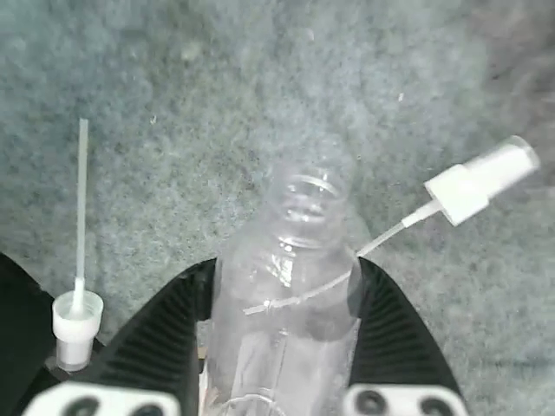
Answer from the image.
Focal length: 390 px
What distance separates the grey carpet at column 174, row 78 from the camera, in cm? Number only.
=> 16.7
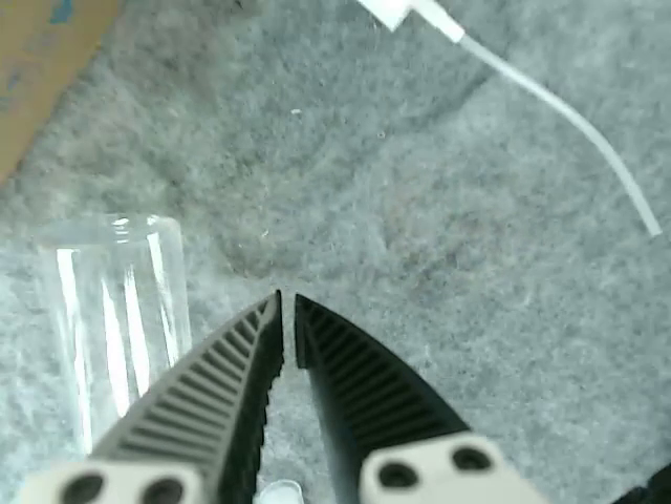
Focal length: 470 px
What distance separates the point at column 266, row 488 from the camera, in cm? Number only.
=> 20.4
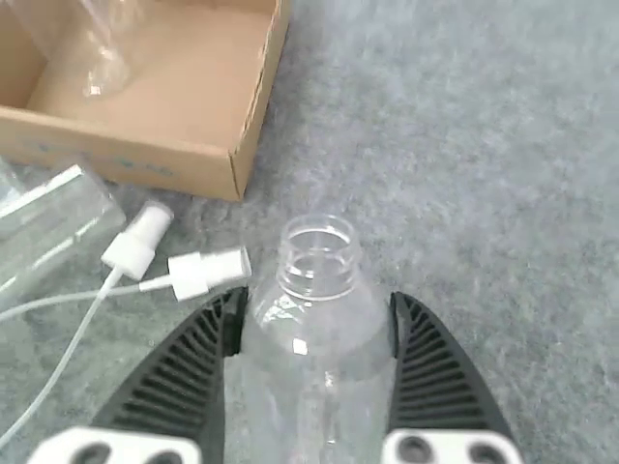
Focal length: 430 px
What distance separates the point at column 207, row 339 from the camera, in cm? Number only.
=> 10.8
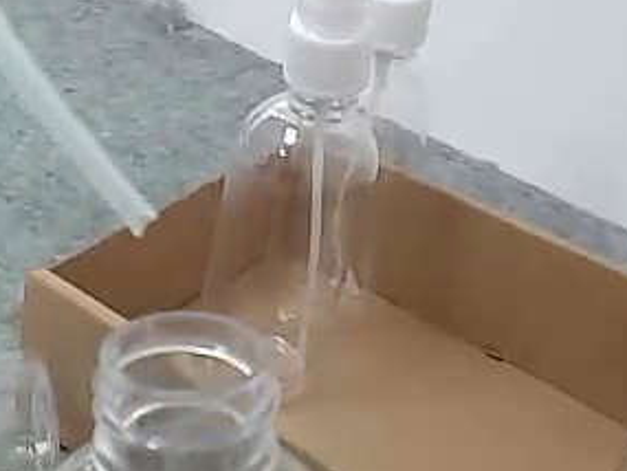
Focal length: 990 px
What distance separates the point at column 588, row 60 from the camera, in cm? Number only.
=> 48.2
